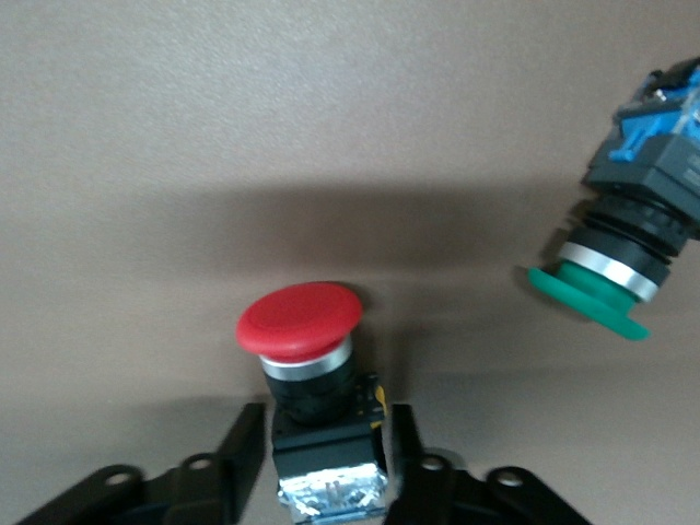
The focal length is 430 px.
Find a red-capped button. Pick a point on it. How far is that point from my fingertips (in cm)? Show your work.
Where the fingertips would meet: at (326, 427), depth ≈ 16.4 cm
Red-capped button: at (298, 323), depth ≈ 12.5 cm
Forward = object depth − fingertip depth = 12.5 − 16.4 = -3.9 cm
Right of the fingertips ≈ -0.6 cm
Down from the fingertips ≈ -4.6 cm
Straight-line distance = √(forward² + right² + down²) = √((-3.9)² + (-0.6)² + (-4.6)²) = 6.1 cm
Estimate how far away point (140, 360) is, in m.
0.15
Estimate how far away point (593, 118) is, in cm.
13.7
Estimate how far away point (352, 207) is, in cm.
14.2
